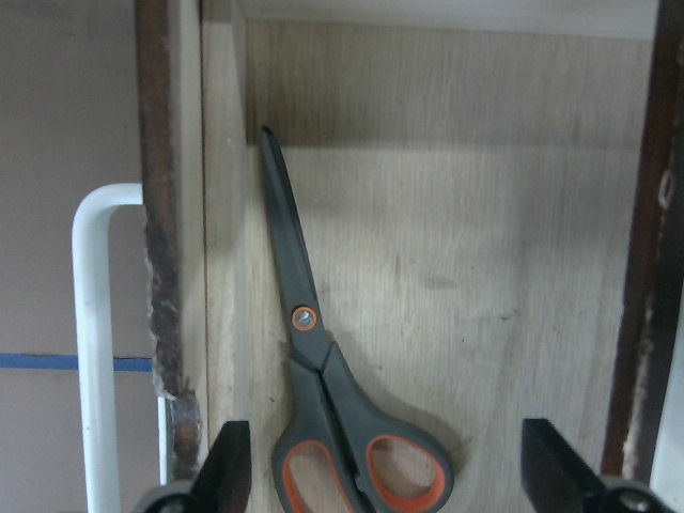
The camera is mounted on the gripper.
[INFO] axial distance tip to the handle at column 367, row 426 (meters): 0.058
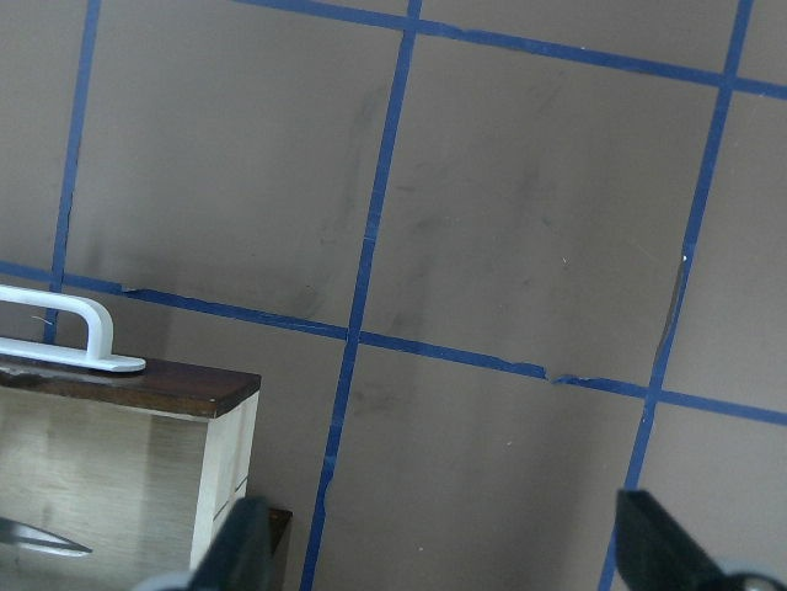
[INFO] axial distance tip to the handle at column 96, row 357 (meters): 0.146
